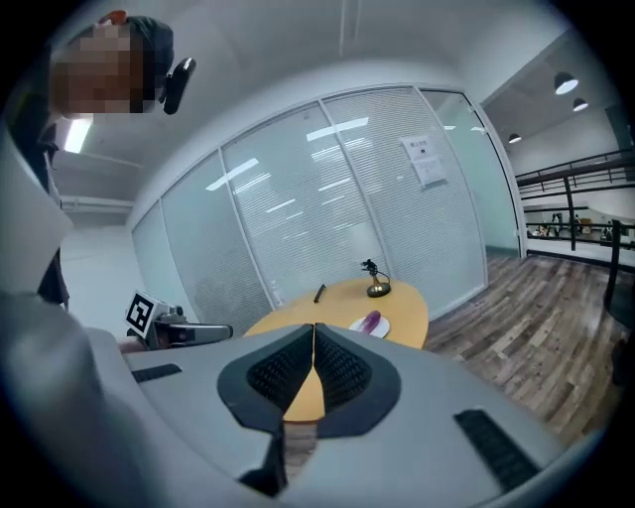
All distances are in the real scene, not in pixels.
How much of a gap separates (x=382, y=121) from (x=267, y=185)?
123.8cm

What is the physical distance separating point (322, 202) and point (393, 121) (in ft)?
3.551

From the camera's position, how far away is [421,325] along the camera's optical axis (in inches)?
16.16

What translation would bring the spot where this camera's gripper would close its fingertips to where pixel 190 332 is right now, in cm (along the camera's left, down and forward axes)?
(19.2, 7.2, 7.2)

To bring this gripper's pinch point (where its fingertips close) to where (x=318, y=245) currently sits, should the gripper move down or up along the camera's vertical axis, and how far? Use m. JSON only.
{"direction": "up", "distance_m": 0.120}

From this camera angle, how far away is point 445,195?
43.00 inches

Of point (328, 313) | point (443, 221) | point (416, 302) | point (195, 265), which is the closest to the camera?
point (416, 302)

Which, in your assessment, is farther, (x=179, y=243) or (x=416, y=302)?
(x=179, y=243)

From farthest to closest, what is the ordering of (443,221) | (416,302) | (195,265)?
(195,265) > (443,221) > (416,302)

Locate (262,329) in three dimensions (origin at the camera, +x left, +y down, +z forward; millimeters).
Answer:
(328, 465, 830)

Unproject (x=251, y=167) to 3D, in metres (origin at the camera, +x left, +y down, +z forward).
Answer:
(0.608, -0.811, 1.234)

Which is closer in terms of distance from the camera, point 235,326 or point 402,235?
point 402,235

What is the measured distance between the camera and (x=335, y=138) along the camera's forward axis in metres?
1.138

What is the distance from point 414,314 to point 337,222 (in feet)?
2.939

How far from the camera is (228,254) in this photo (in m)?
1.343

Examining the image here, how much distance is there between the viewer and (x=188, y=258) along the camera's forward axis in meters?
1.409

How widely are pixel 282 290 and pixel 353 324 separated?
88.4 cm

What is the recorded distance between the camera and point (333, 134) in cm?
113.5

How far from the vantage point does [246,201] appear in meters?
1.272

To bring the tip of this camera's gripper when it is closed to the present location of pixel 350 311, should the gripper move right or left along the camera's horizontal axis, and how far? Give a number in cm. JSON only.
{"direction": "right", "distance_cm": 17.5}

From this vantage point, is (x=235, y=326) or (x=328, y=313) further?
(x=235, y=326)

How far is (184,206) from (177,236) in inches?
14.32

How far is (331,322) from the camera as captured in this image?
0.661 m

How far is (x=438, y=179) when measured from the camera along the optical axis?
1079 millimetres

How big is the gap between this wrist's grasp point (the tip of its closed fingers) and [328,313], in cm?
71.8

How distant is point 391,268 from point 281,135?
1568 mm

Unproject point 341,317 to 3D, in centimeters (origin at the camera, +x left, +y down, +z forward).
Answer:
(-11.9, 30.3, 67.1)
